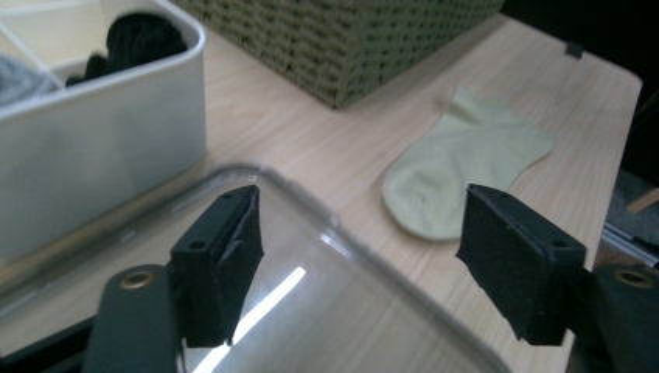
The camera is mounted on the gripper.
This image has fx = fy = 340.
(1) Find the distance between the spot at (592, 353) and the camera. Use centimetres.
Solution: Roughly 6.0 centimetres from the viewpoint.
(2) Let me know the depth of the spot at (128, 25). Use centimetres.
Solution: Roughly 17.2 centimetres from the viewpoint.
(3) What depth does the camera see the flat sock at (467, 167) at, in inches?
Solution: It's roughly 9.9 inches from the lens.
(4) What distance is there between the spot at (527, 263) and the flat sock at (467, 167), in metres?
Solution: Somewhere around 0.191 metres.
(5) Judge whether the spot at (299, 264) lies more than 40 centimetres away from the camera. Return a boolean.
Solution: false
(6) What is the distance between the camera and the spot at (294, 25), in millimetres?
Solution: It's about 249 millimetres away.
